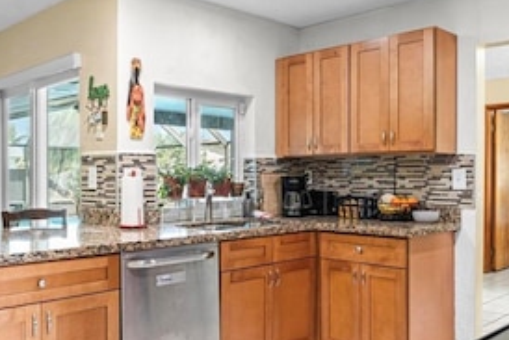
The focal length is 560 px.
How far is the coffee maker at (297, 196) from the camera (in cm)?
429.7
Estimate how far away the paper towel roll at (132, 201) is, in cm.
328.3
